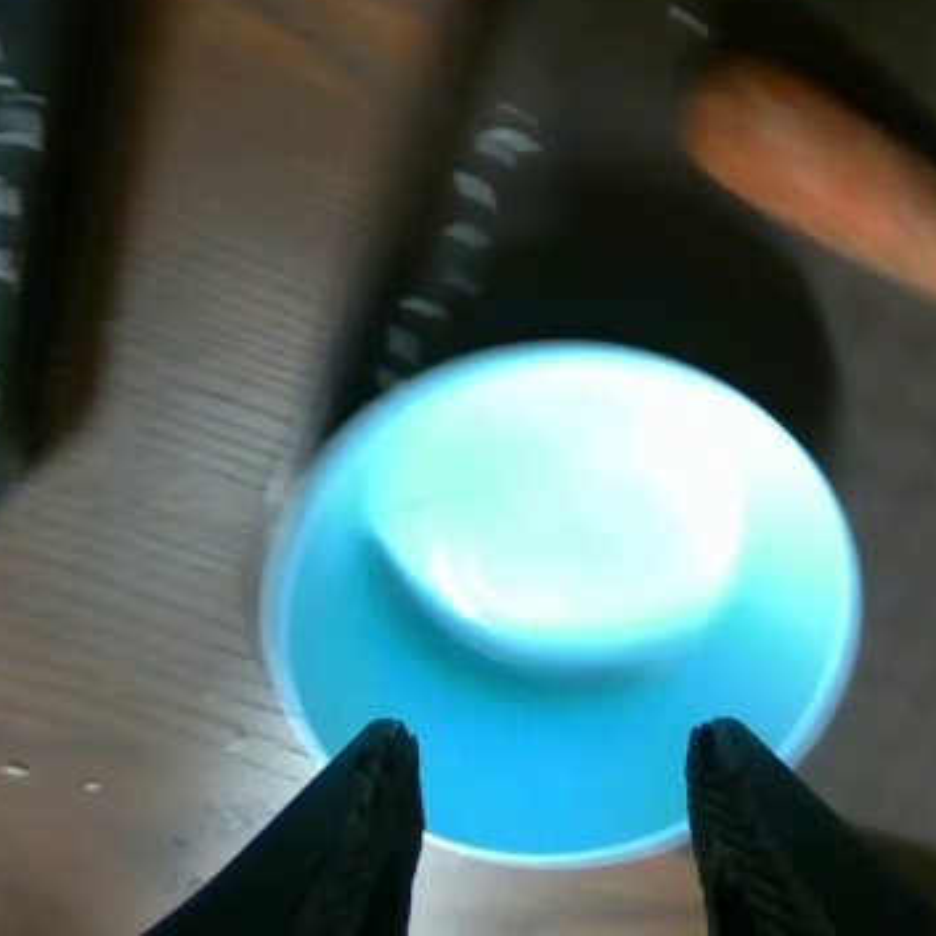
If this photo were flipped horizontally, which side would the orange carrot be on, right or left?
Left.
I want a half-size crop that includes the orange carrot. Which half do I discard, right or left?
Left.
